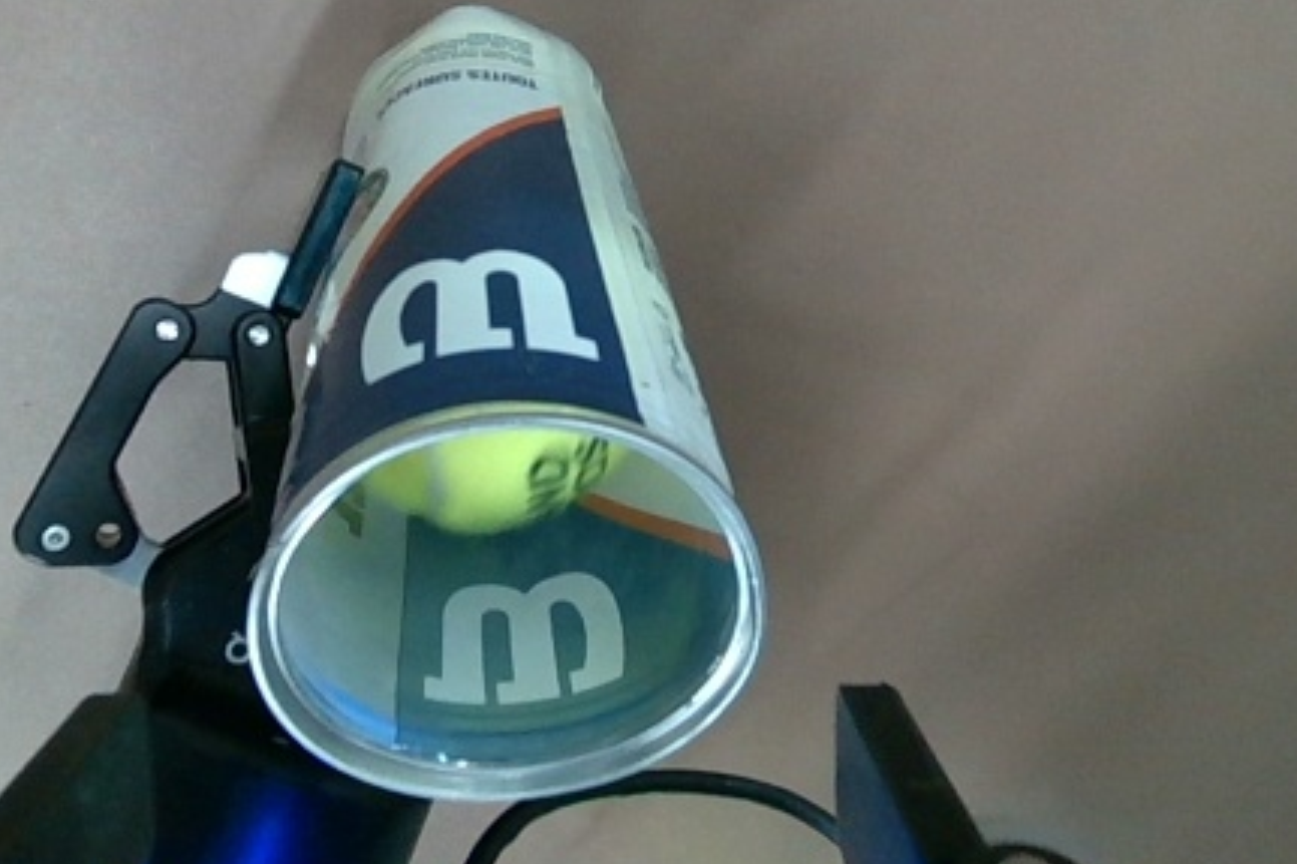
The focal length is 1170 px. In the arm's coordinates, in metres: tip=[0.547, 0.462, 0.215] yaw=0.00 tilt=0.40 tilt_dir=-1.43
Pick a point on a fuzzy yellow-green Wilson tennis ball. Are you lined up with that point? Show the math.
Fuzzy yellow-green Wilson tennis ball: pixel (482, 483)
Where the gripper would land: (491, 476)
Gap right in the picture ≈ -0.002 m
Gap up in the picture ≈ -0.002 m
Picture right, in the arm's axes = (cos(yaw), sin(yaw)) = (cos(0.00), sin(0.00)) = (1.000, 0.000)
Picture up, in the arm's axes = (-sin(yaw), cos(yaw)) = (0.000, 1.000)
Move = gap right * picture right + gap up * picture up = -0.002 * (1.000, 0.000) + (-0.002) * (0.000, 1.000) = (-0.002, -0.002) m
Target = tip + move = (0.547, 0.462) + (-0.002, -0.002) = (0.545, 0.460) m
Length of the move = sqrt((-0.002)^2 + (-0.002)^2) = 0.003 m
Lined up (within 0.02 m)? 0.003 < 0.02, so yes
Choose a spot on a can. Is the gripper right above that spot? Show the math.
Can: pixel (510, 594)
Where the gripper would land: (491, 476)
Gap right in the picture ≈ 0.002 m
Gap up in the picture ≈ -0.017 m
Picture right, in the arm's axes = (cos(yaw), sin(yaw)) = (cos(0.00), sin(0.00)) = (1.000, 0.000)
Picture up, in the arm's axes = (-sin(yaw), cos(yaw)) = (0.000, 1.000)
Move = gap right * picture right + gap up * picture up = 0.002 * (1.000, 0.000) + (-0.017) * (0.000, 1.000) = (0.002, -0.017) m
Target = tip + move = (0.547, 0.462) + (0.002, -0.017) = (0.549, 0.445) m
Length of the move = sqrt(0.002^2 + (-0.017)^2) = 0.017 m
Lined up (within 0.02 m)? 0.017 < 0.02, so yes
